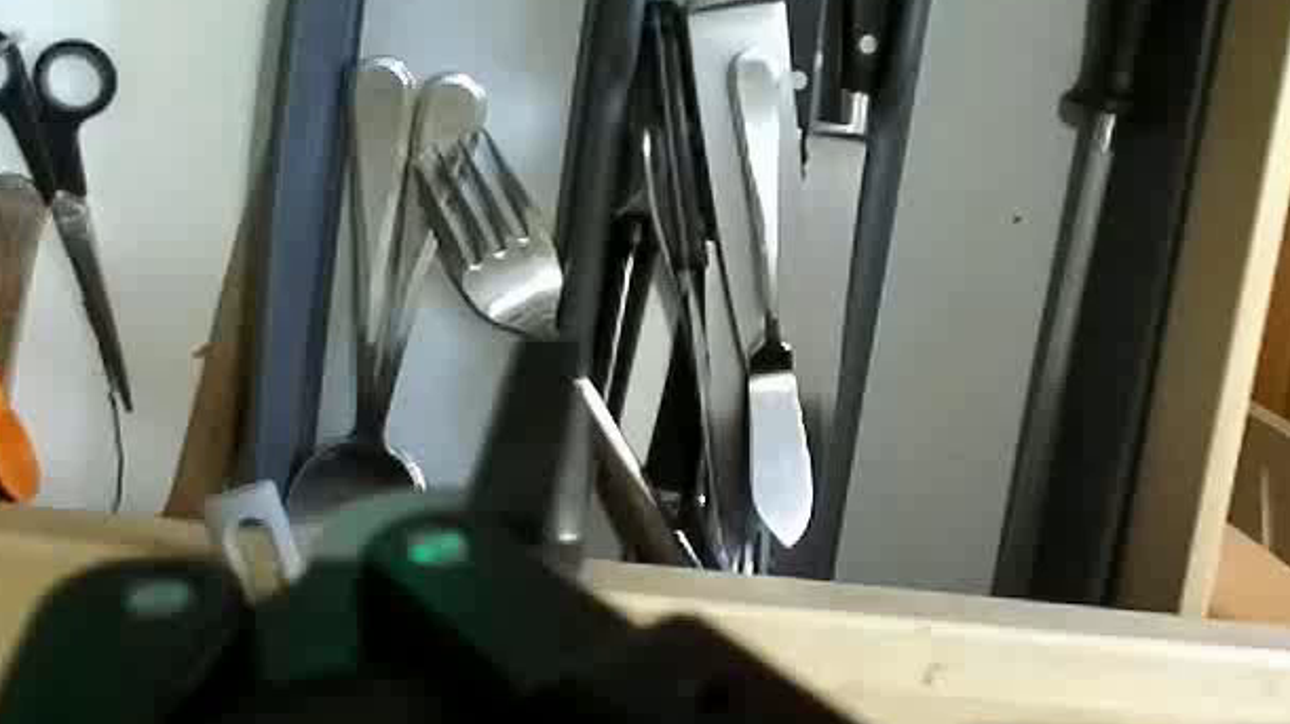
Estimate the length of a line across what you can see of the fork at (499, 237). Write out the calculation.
Physical size ≈ 4.0 cm
Edge pixels: (444, 265), (537, 219)
Size in the image = sqrt((537 - 444)^2 + (265 - 219)^2) = 104 px
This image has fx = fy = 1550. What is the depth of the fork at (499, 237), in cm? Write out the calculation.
Distance = focal length * physical size / size in the image = 1550 * 4.0 / 104 = 59.6 cm
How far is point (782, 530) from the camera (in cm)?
59.2
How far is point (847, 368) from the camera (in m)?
0.623
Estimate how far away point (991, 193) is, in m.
0.630
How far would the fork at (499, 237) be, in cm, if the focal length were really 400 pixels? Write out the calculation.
Distance = focal length * physical size / size in the image = 400 * 4.0 / 104 = 15.4 cm
